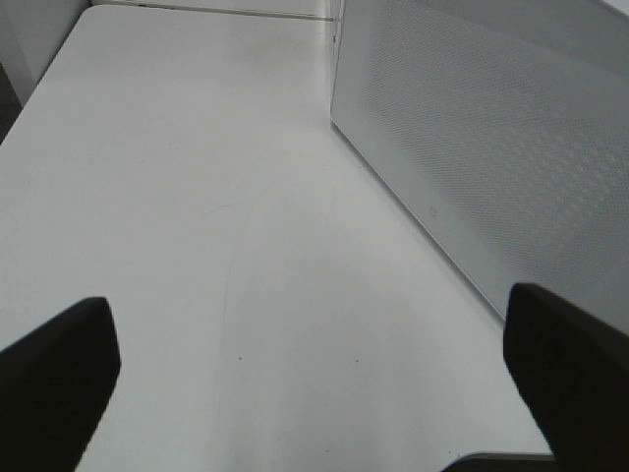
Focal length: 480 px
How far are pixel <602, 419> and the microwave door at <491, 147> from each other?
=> 0.293 meters
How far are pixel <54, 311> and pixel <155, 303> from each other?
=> 0.078 meters
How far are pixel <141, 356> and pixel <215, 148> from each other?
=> 0.238 meters
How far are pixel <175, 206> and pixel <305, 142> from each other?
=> 0.162 meters
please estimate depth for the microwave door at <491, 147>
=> 0.356 meters
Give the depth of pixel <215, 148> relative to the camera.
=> 0.528 meters
